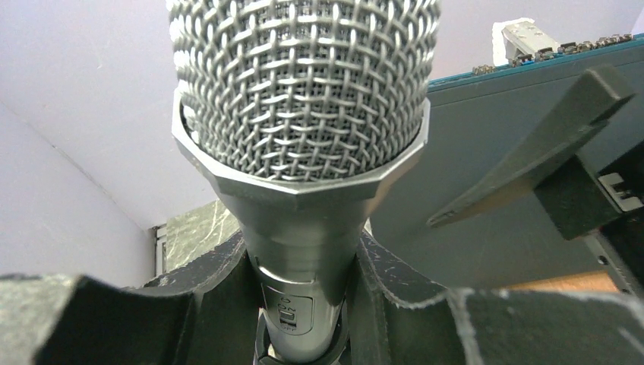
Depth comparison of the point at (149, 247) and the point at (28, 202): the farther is the point at (149, 247).
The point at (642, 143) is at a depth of 0.164 metres.
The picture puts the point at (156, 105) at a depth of 0.539 metres.
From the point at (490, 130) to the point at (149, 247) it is 0.676 metres.
